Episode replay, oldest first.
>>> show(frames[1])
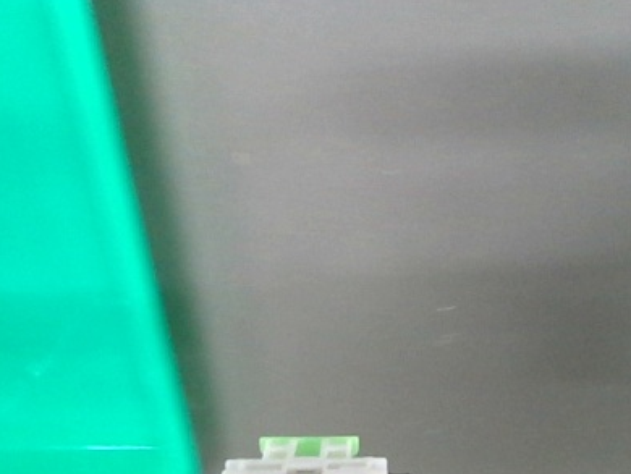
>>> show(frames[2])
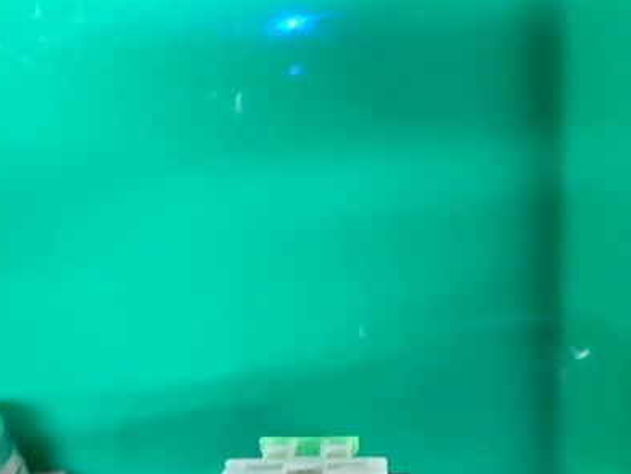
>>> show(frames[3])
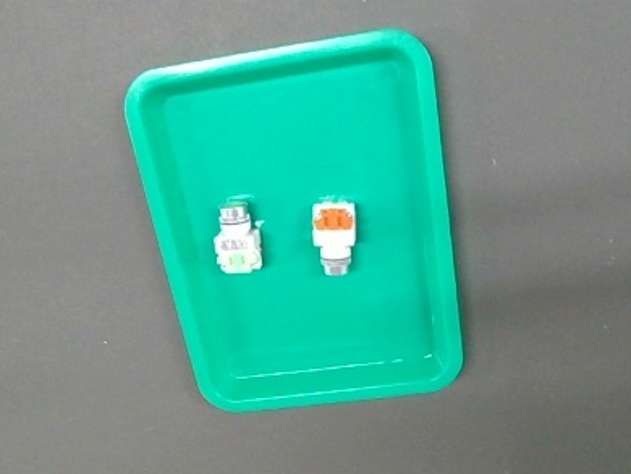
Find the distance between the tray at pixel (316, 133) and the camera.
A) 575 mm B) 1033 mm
A
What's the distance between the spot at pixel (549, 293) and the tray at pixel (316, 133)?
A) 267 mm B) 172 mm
A
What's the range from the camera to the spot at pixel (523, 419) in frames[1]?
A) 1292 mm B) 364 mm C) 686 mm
B
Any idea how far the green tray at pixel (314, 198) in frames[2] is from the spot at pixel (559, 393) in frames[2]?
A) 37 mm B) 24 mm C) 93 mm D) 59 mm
C
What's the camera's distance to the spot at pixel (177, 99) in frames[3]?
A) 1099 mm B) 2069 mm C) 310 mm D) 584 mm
D
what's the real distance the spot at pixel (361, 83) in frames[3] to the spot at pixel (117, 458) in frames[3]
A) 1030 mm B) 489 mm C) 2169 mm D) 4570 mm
B
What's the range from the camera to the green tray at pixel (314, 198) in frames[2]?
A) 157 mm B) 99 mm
A
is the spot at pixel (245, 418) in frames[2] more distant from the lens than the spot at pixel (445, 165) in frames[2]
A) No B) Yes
B
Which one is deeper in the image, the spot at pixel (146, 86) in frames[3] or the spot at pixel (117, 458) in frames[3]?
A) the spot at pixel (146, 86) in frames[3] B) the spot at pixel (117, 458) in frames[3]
B
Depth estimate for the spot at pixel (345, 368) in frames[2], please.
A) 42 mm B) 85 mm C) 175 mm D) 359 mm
C
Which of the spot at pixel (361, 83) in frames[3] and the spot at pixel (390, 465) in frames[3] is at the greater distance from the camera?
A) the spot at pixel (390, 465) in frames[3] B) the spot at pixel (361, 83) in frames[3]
A
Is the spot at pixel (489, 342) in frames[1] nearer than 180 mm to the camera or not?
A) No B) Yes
A
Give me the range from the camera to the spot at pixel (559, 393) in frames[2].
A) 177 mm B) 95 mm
A
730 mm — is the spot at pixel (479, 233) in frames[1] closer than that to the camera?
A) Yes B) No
A
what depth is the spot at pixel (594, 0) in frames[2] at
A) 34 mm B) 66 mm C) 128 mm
C
